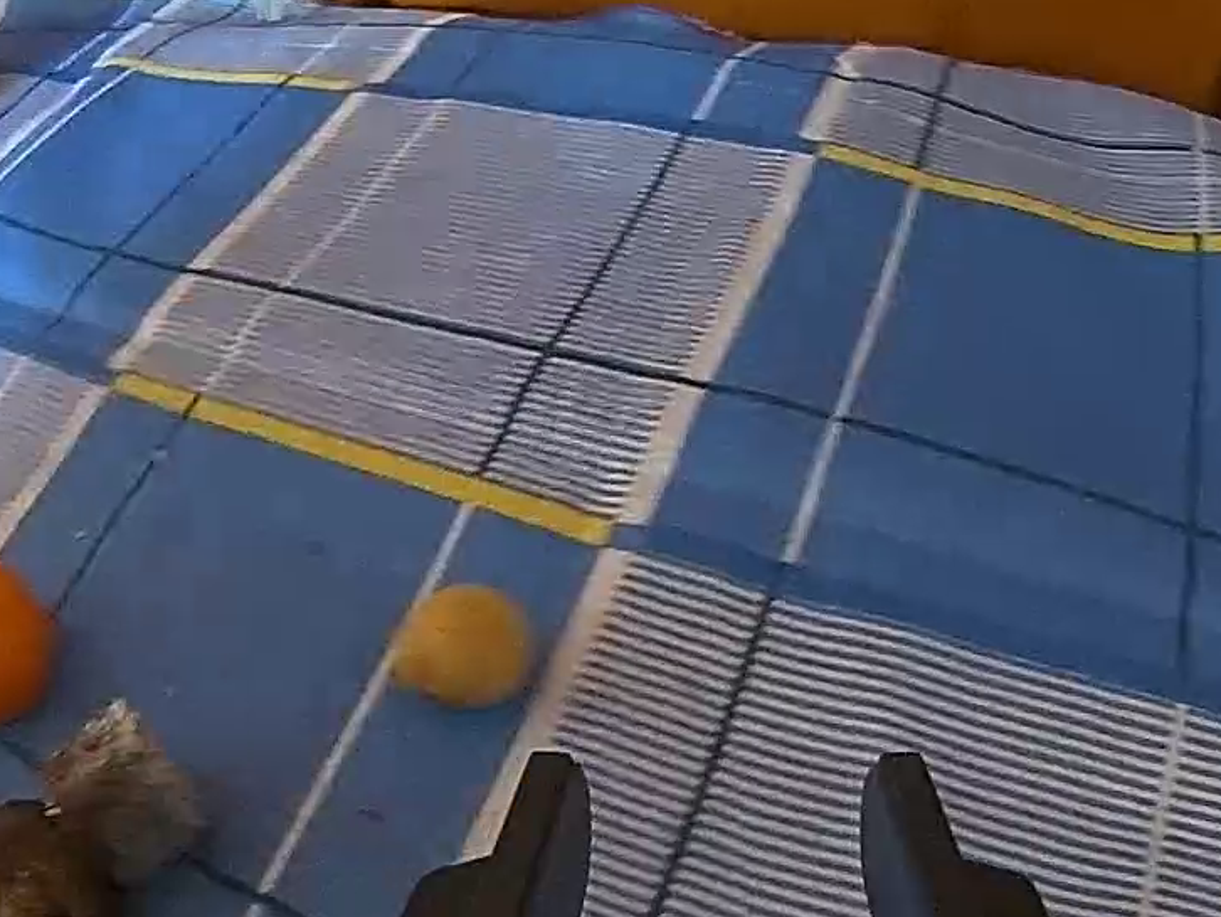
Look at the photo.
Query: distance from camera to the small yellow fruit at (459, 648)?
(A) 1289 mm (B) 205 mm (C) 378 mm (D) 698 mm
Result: (B)
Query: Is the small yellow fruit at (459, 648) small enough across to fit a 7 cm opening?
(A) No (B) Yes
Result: (B)
